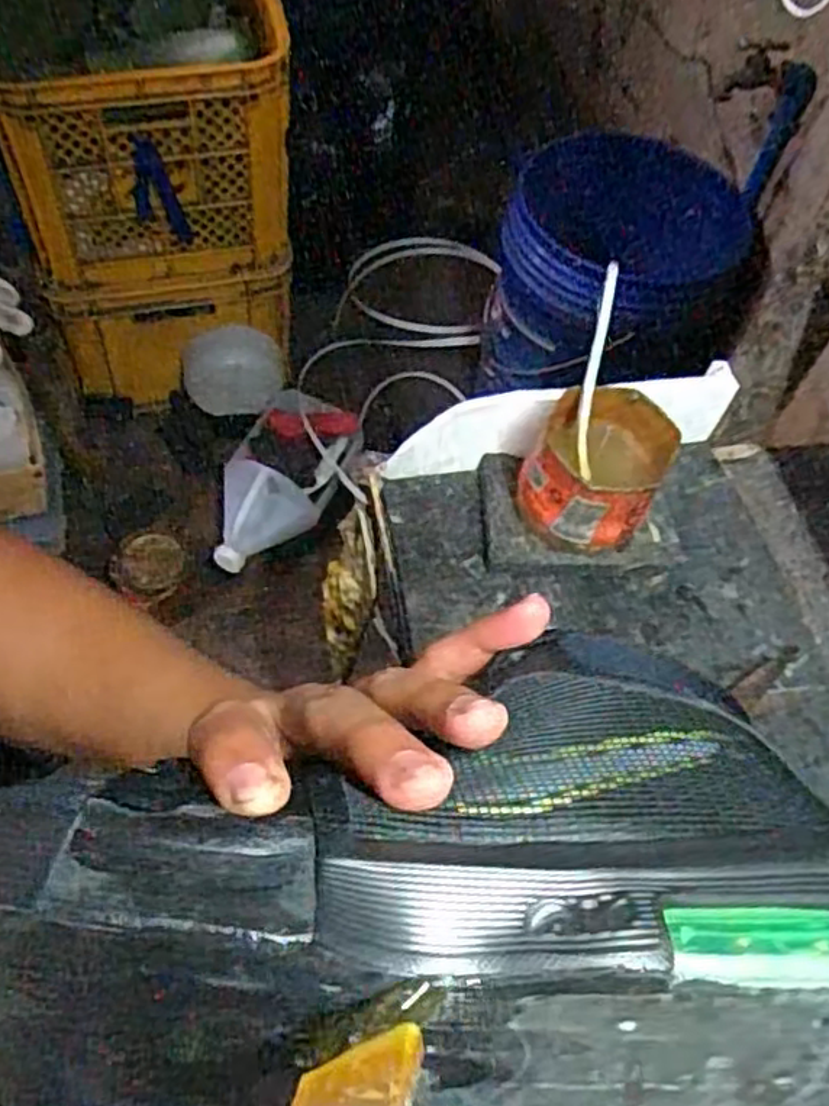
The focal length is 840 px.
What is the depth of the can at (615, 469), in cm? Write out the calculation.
Edge pixels: (635, 389), (556, 546)
True size ≈ 11.0 cm
Size in pixels = √((635 − 556)² + (546 − 389)²) = 176 px
Distance from the camera = focal length × true size / size in pixels = 840 × 11.0 / 176 = 52.5 cm
